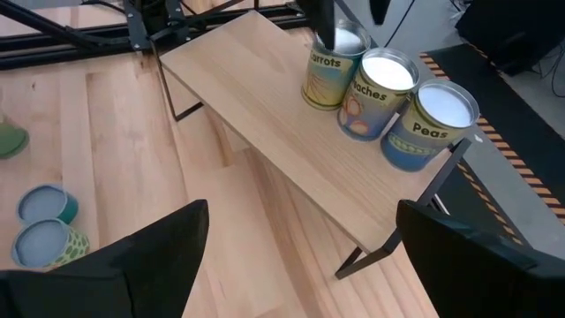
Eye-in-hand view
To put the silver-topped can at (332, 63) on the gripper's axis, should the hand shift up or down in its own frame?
up
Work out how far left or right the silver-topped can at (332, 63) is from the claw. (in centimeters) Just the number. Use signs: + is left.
-5.3
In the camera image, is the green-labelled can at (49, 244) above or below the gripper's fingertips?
below
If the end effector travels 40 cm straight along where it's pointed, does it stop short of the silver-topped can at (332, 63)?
no
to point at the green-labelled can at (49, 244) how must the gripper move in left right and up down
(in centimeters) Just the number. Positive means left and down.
30.7, 17.2
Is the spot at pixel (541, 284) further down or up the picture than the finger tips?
down
